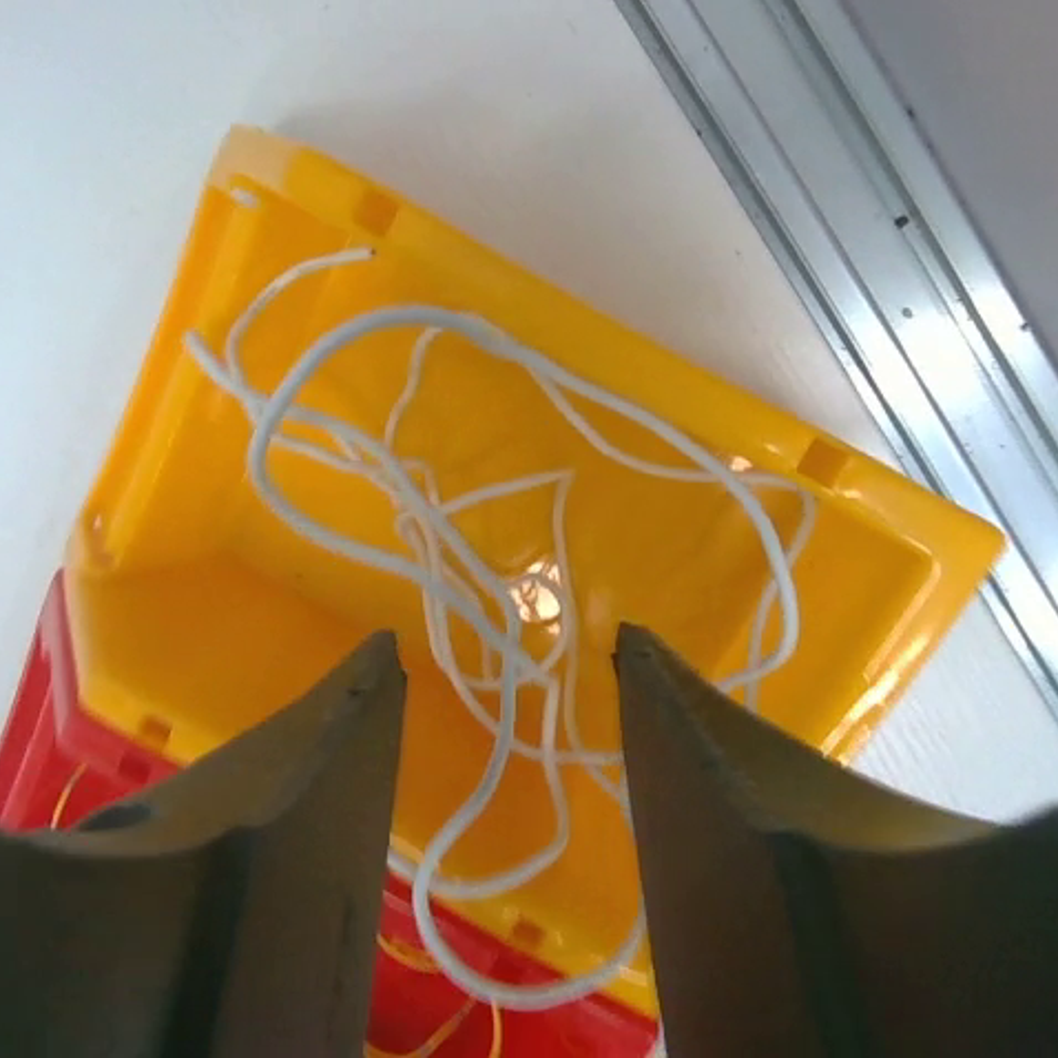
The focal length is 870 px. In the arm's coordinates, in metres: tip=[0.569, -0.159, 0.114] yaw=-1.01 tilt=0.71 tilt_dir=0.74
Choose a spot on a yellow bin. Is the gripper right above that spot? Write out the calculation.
Yellow bin: at (211, 614)
Spot straight below the gripper: (559, 547)
Offset right in the picture: about -0.085 m
Offset up in the picture: about -0.014 m
Picture right, in the arm's axes = (cos(yaw), sin(yaw)) = (cos(-1.01), sin(-1.01)) = (0.532, -0.847)
Picture up, in the arm's axes = (-sin(yaw), cos(yaw)) = (0.847, 0.532)
Move = offset right * picture right + offset up * picture up = -0.085 * (0.532, -0.847) + (-0.014) * (0.847, 0.532) = (-0.057, 0.065) m
New position = tip + move = (0.569, -0.159) + (-0.057, 0.065) = (0.512, -0.094) m
Length of the move = sqrt((-0.057)^2 + 0.065^2) = 0.086 m
Lined up (within 0.02 m)? 0.086 >= 0.02, so no
